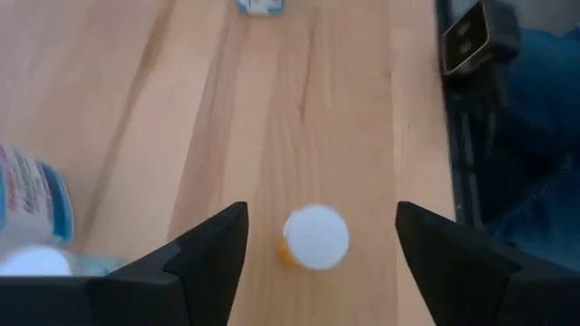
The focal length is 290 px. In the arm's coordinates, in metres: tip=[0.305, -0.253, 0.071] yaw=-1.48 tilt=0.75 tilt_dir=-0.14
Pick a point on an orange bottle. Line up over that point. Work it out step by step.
Orange bottle: pixel (313, 237)
Going straight down, the gripper lands at: (311, 222)
Error right in the image ≈ 0.000 m
Error up in the image ≈ -0.006 m
Image right, in the arm's axes = (cos(yaw), sin(yaw)) = (cos(-1.48), sin(-1.48)) = (0.091, -0.996)
Image up, in the arm's axes = (-sin(yaw), cos(yaw)) = (0.996, 0.091)
Move = error right × image right + error up × image up = 0.000 × (0.091, -0.996) + (-0.006) × (0.996, 0.091) = (-0.006, -0.001) m
New position = tip + move = (0.305, -0.253) + (-0.006, -0.001) = (0.299, -0.254) m
Length of the move = √((-0.006)² + (-0.001)²) = 0.006 m
Lined up before the move (within 0.02 m)? 0.006 < 0.02, so yes
